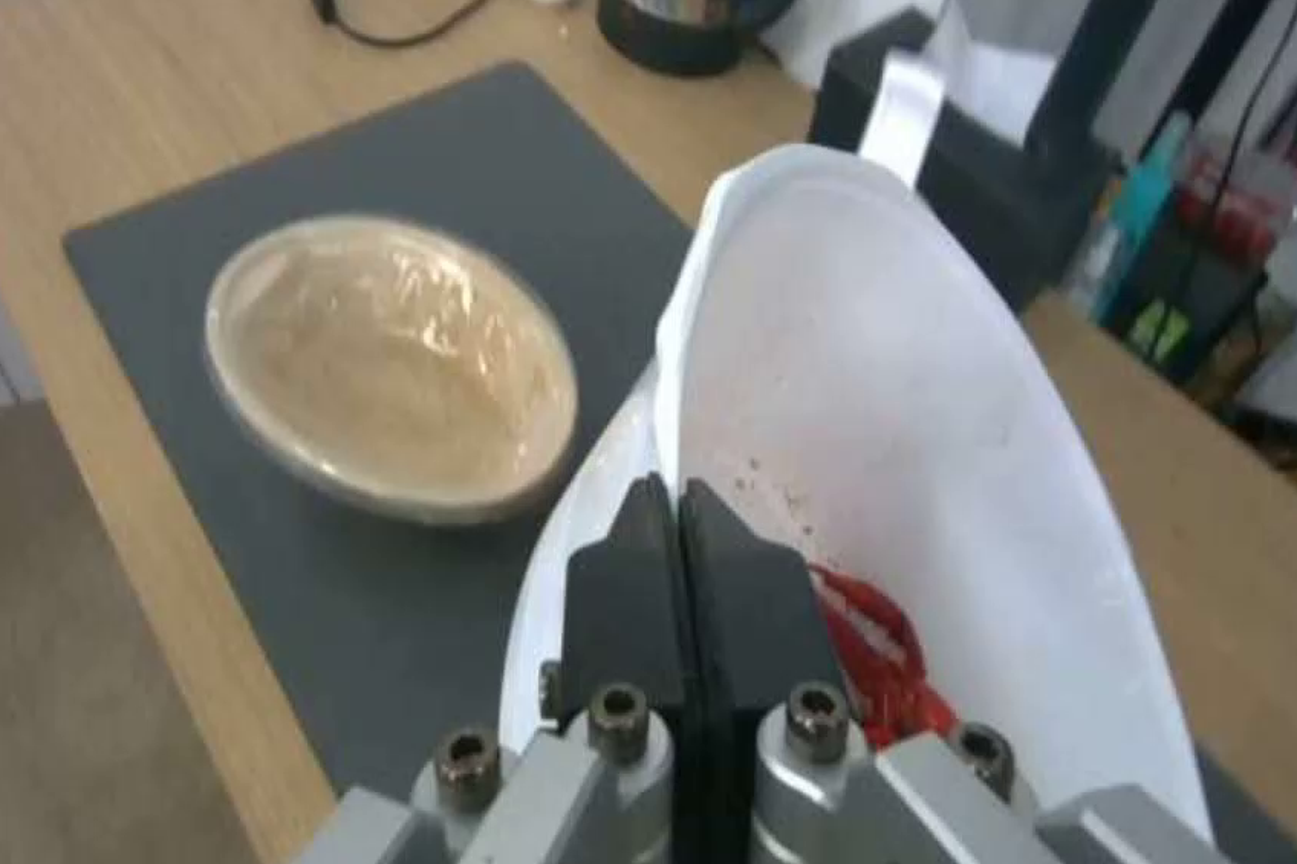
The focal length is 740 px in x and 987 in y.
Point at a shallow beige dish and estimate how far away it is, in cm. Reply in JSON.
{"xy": [380, 354], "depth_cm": 45.5}
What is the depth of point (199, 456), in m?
0.439
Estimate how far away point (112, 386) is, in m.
0.456
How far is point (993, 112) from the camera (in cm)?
56.1
